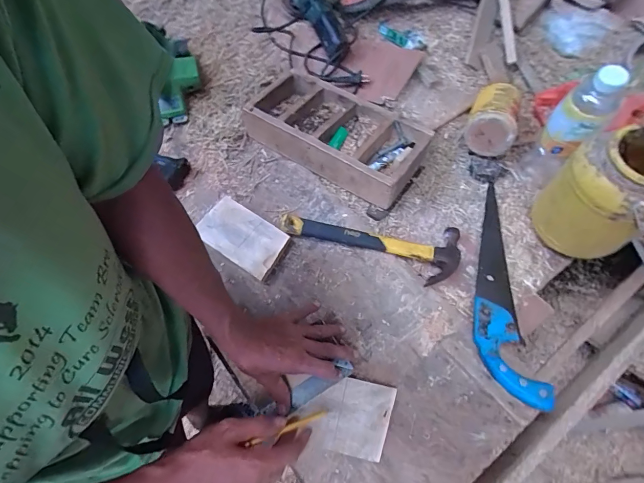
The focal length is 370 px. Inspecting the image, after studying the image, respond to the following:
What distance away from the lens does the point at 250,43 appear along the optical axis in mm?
935

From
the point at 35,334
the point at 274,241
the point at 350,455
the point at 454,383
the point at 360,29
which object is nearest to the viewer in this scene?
the point at 35,334

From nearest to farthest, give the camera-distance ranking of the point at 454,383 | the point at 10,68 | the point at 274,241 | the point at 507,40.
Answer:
the point at 10,68, the point at 454,383, the point at 274,241, the point at 507,40

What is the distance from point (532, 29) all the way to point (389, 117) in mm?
450

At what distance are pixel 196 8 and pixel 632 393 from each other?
1507 mm

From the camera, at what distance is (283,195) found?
2.511ft

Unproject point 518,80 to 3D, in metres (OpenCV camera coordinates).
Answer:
(0.455, -0.373, 0.857)

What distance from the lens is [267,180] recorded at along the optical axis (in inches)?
30.80

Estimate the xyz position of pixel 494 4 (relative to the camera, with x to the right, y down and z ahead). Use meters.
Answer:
(0.385, -0.527, 0.824)

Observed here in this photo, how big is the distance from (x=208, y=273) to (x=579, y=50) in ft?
3.055

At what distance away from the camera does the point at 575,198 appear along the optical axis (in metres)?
0.600

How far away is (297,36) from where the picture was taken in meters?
0.936

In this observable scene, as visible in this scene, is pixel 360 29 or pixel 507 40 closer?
pixel 507 40

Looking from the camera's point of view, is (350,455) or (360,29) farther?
(360,29)

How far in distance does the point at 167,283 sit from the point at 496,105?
68.8 cm

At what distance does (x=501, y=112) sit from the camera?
707 mm

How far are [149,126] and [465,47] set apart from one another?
0.826 metres

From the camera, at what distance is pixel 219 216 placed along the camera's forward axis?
0.715 meters

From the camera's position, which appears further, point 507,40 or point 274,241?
point 507,40

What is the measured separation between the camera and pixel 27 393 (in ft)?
0.889

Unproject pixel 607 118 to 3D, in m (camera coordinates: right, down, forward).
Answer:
(0.443, -0.190, 0.574)

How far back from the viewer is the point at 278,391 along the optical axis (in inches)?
20.74

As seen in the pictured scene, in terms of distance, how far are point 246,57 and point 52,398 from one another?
2.852 feet
